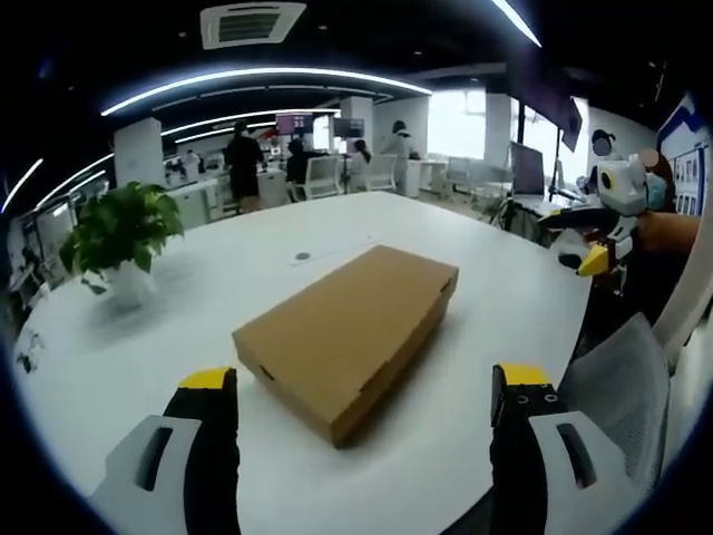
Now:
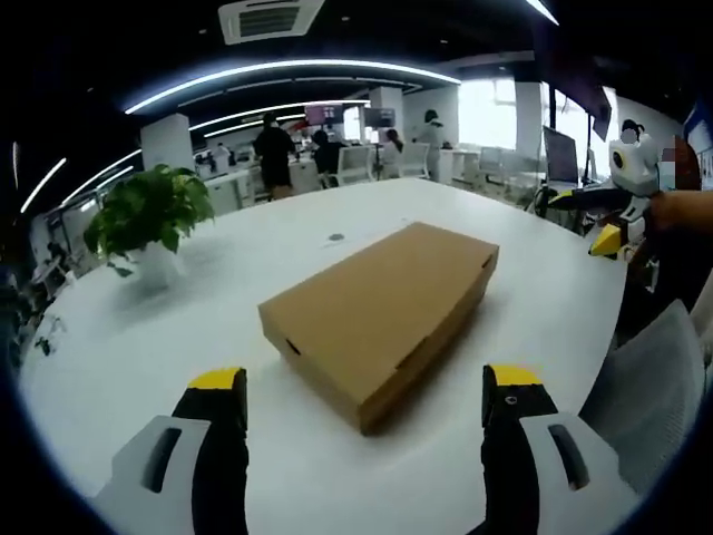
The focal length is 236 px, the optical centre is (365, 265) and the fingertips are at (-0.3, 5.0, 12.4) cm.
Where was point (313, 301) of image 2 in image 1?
[283, 328]
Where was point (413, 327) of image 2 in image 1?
[376, 350]
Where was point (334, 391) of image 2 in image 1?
[306, 413]
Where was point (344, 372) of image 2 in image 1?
[315, 396]
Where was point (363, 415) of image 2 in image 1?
[335, 431]
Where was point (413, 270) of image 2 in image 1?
[375, 296]
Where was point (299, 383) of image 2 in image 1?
[274, 404]
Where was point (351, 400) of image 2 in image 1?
[321, 421]
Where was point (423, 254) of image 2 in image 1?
[385, 279]
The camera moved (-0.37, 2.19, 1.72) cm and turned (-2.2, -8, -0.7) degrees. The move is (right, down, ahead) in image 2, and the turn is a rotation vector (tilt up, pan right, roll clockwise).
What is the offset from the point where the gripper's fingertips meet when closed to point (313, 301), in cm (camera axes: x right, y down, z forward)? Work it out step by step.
Same point in image 1: (283, 328)
Lens distortion: too large to triangulate
Depth by eye ~ 23.3 cm
Right of the camera = (x - centre x) * depth / focal length = (313 - 365) * 23.3 / 236 = -5.1 cm
Down from the camera = (y - centre y) * depth / focal length = (301 - 265) * 23.3 / 236 = 3.6 cm
From the fingertips = (right, down, depth) - fingertips = (-5.1, 3.6, 23.3) - (-0.3, 5.0, 12.4) = (-4.8, -1.4, 10.9) cm
Between the fingers? no
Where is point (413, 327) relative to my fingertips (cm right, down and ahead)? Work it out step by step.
Same point in image 1: (376, 350)
Lens distortion: too large to triangulate
Depth by eye ~ 19.6 cm
Right of the camera ~ 4.2 cm
Down from the camera ~ 5.3 cm
From the fingertips = (right, down, depth) - fingertips = (4.2, 5.3, 19.6) - (-0.3, 5.0, 12.4) = (4.5, 0.3, 7.2) cm
Between the fingers? no
